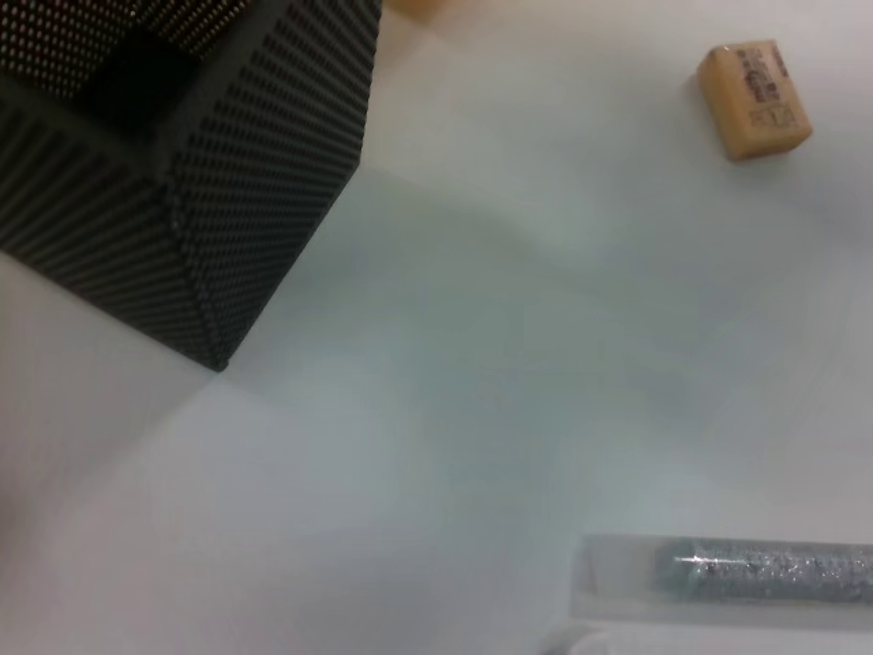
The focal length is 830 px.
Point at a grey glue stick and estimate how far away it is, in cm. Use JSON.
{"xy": [764, 571], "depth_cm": 20.2}
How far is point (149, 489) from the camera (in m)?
0.197
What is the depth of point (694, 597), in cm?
20.3
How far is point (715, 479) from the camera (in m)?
0.217
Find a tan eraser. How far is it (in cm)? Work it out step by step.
Position in the image: (753, 100)
Edges: (729, 45), (775, 155)
Apparent size = √((775 − 729)² + (155 − 45)²) = 119 px
Real size ≈ 3.5 cm
Depth = focal length × real size ÷ apparent size = 830 × 3.5 ÷ 119 = 24.4 cm
